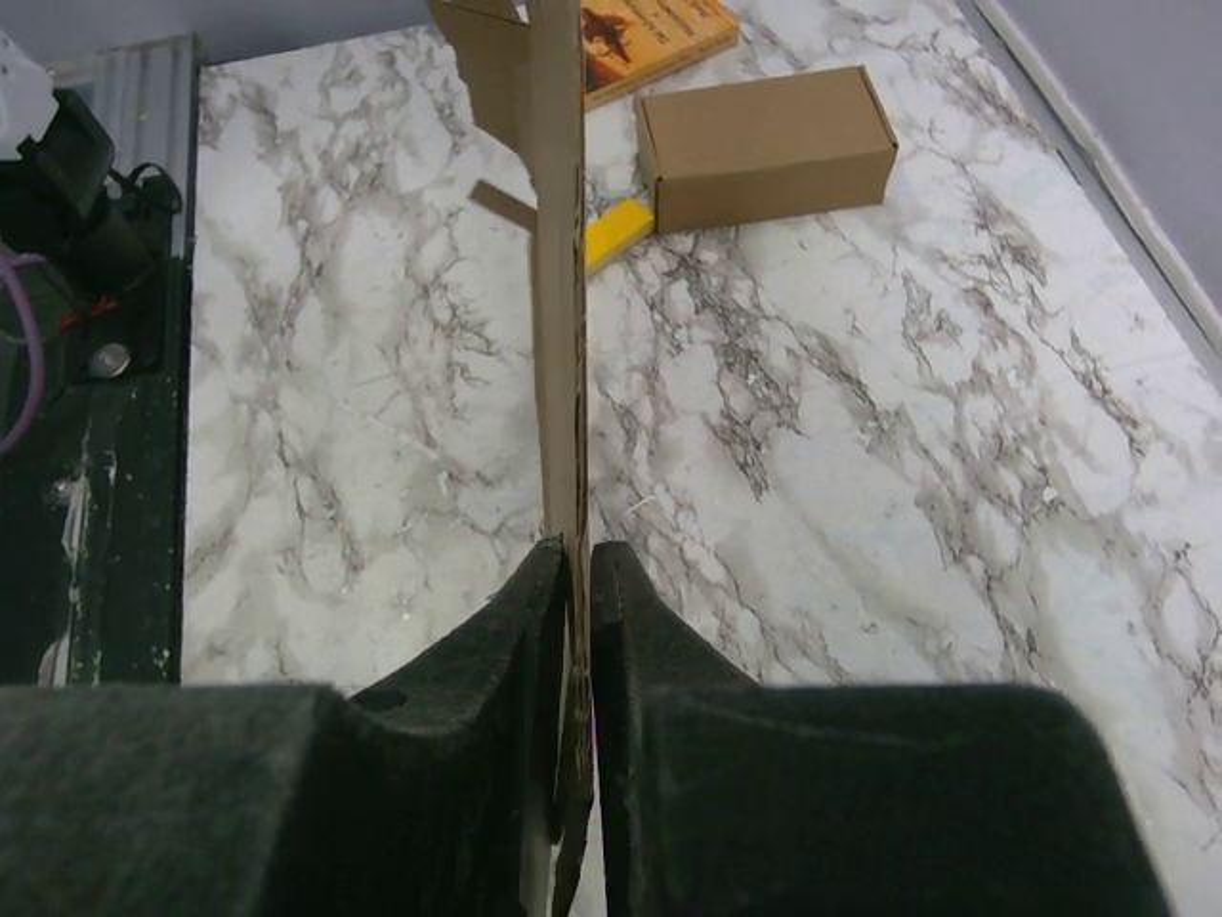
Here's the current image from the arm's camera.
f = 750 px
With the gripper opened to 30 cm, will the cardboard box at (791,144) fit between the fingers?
Yes

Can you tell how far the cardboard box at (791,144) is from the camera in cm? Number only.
55.1

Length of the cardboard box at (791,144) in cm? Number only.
18.6

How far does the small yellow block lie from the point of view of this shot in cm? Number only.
57.3

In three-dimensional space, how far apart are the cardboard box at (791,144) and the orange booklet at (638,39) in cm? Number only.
20.5

